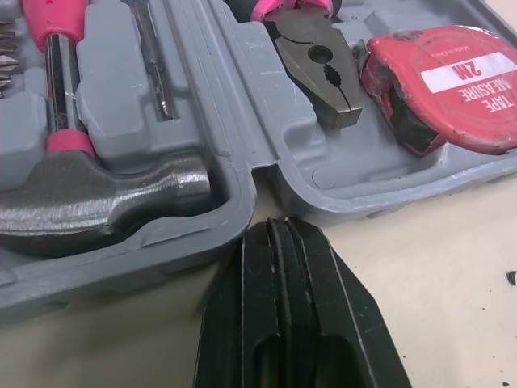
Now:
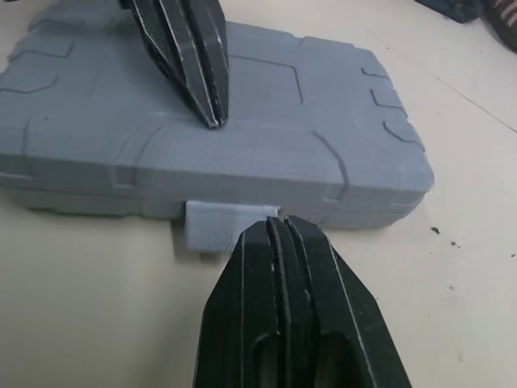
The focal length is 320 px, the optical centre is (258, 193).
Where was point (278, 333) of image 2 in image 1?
on the gripper
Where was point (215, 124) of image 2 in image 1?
moved
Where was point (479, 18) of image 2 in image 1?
out of view
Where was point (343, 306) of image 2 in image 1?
on the gripper
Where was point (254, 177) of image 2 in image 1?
moved
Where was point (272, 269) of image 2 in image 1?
on the gripper
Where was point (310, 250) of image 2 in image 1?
on the gripper
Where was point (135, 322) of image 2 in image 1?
out of view
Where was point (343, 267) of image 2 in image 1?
on the gripper
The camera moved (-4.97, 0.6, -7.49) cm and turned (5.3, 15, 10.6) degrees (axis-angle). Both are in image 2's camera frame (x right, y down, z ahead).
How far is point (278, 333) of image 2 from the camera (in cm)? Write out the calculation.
Same point in image 1: it moves with the camera, so can't triangulate
Depth by eye: about 5.6 cm
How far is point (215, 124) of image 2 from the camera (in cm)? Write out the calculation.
Same point in image 1: it moved, so can't triangulate
Depth by eye: about 12.4 cm
